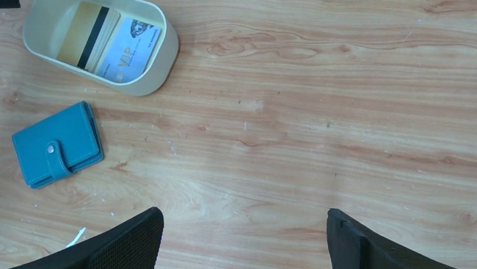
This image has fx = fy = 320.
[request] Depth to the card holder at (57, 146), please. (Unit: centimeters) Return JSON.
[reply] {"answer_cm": 37.3}
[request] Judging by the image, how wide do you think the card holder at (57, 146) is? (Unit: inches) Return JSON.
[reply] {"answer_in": 4.2}
